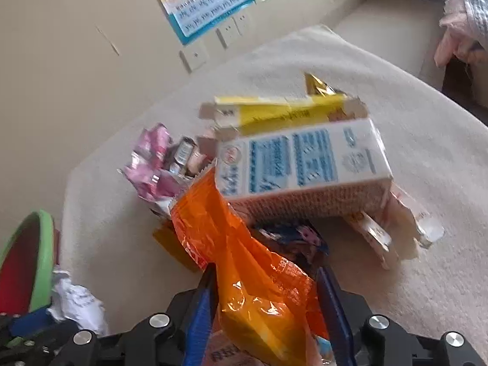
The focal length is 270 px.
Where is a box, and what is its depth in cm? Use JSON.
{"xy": [326, 169], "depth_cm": 15.2}
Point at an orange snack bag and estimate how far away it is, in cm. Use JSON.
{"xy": [268, 302], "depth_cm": 10.7}
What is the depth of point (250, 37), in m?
0.890
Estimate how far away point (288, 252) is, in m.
0.167
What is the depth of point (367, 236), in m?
0.169
